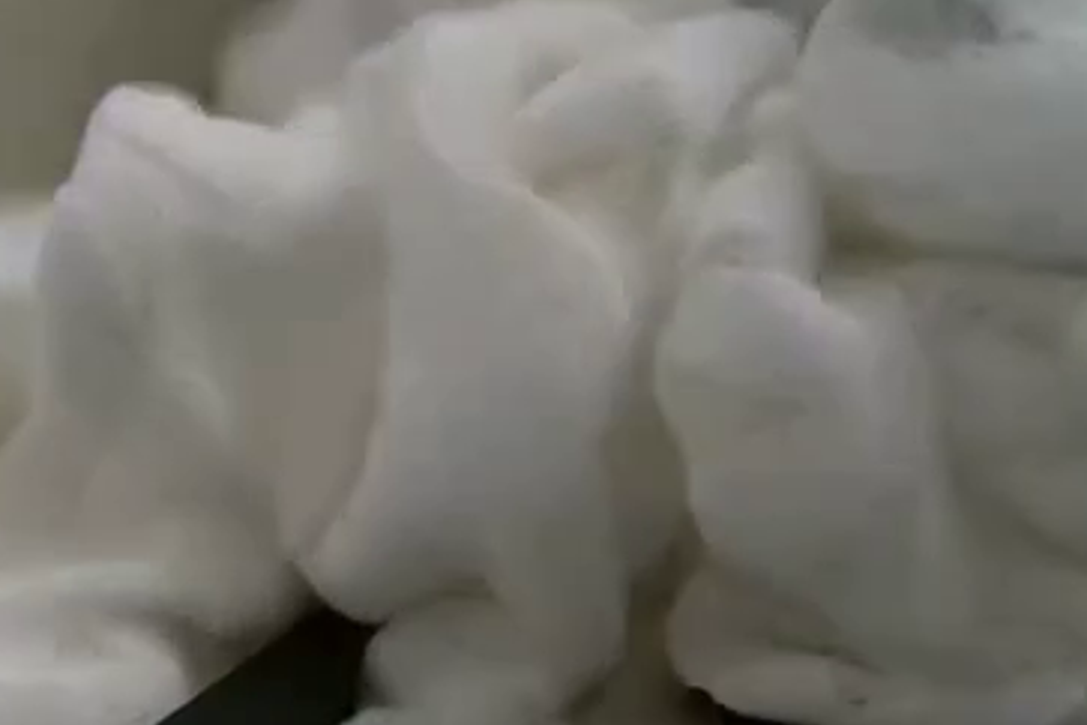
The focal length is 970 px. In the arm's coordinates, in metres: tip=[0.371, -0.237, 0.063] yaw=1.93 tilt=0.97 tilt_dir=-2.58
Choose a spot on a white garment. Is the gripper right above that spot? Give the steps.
White garment: pixel (483, 699)
Spot straight below the gripper: (537, 643)
Error right in the picture ≈ 0.000 m
Error up in the picture ≈ -0.015 m
Picture right, in the arm's axes = (cos(yaw), sin(yaw)) = (cos(1.93), sin(1.93)) = (-0.352, 0.936)
Picture up, in the arm's axes = (-sin(yaw), cos(yaw)) = (-0.936, -0.352)
Move = error right × picture right + error up × picture up = 0.000 × (-0.352, 0.936) + (-0.015) × (-0.936, -0.352) = (0.014, 0.005) m
Goal = tip + move = (0.371, -0.237) + (0.014, 0.005) = (0.385, -0.232) m
Distance to move = √(0.014² + 0.005²) = 0.015 m
Lined up (within 0.02 m)? 0.015 < 0.02, so yes
